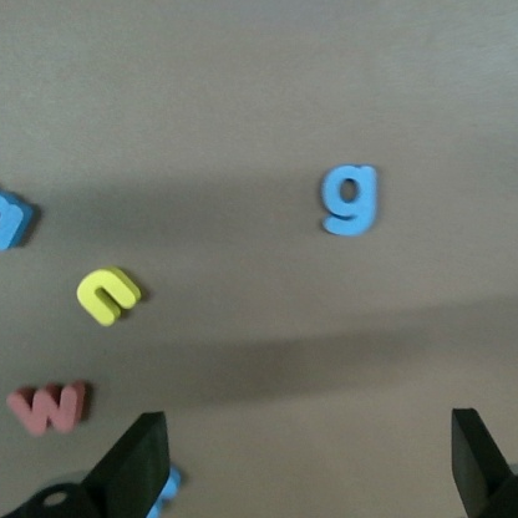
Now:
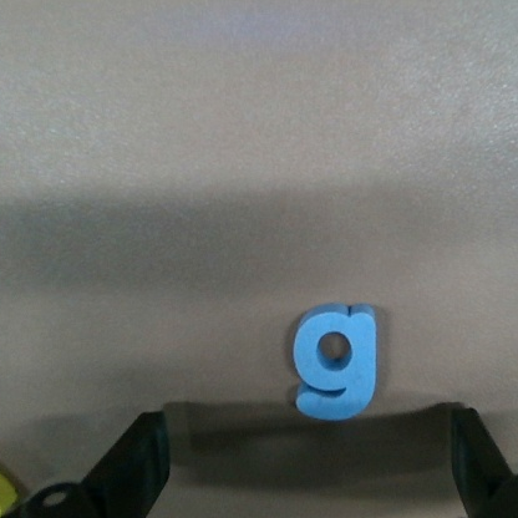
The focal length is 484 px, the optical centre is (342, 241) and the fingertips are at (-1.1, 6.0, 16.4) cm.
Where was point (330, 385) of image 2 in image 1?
[347, 213]
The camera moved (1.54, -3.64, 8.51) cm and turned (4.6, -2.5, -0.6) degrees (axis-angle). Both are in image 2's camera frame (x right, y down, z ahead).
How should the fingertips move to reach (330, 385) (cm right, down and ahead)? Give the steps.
Same point in image 1: (347, 213)
Lens distortion: small
With the camera's turn undone = (347, 213) rotated by (-4.6, 2.5, 0.6) degrees = (368, 252)
Parallax in y = 252 - 385 = -133 px
Pixels from centre = 252 - 241 = 11 px
Depth = (focal length * move down - pixels from centre * move ahead) / parallax = (484 * (-3.64) - 11 * 8.51) / (-133) = (-1761.76 - 93.61) / (-133) = -1855.37 / (-133) = 14.0 cm
Right of the camera = (x - centre x) * depth / focal length = (330 - 342) * 14.0 / 484 = -0.3 cm
Down from the camera = (y - centre y) * depth / focal length = (385 - 241) * 14.0 / 484 = 4.2 cm
Offset = (right, down, depth) - fingertips = (-0.3, 4.2, 14.0) - (-1.1, 6.0, 16.4) = (0.8, -1.8, -2.4) cm
Would closing now pinch that exact spot? no
